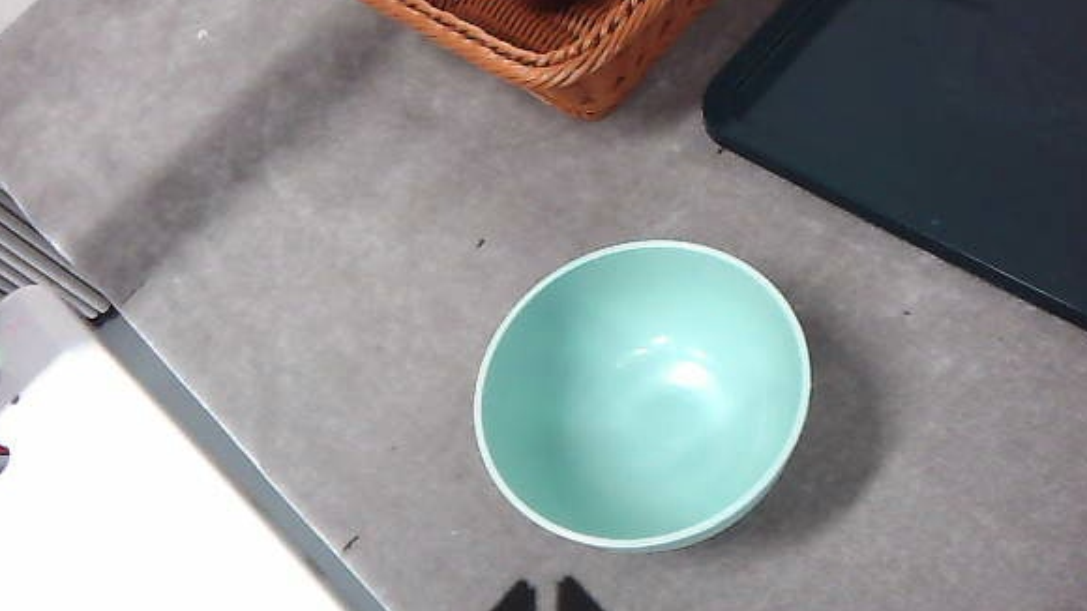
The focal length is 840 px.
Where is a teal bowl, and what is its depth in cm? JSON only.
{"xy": [643, 394], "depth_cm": 35.0}
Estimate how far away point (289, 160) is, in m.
0.486
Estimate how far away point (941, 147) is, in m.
0.357
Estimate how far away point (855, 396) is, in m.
0.328
